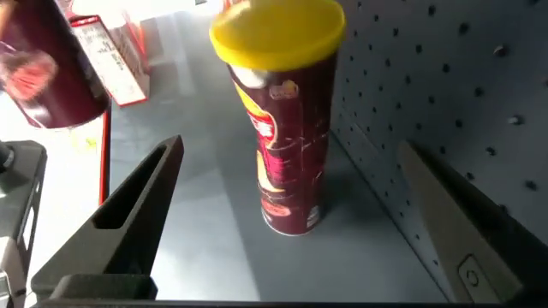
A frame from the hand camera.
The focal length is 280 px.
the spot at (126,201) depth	3.4 inches.
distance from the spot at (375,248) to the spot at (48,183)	23.2 inches.
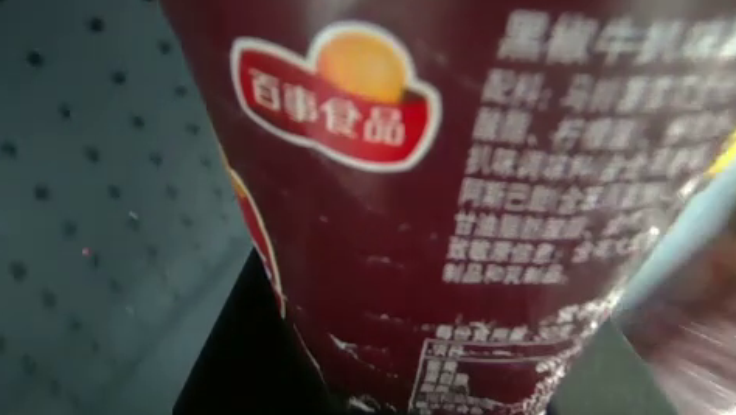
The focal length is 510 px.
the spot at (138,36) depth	8.5 inches.
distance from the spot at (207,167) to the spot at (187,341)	4.2 inches.
